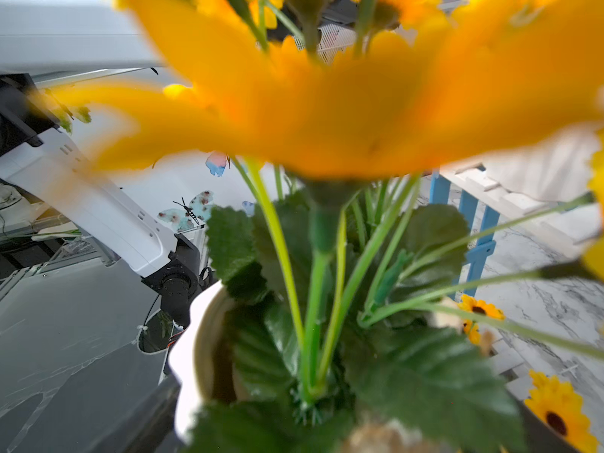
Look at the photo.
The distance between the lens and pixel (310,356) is three inches.
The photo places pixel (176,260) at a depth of fifteen inches.
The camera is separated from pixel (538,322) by fourteen inches.
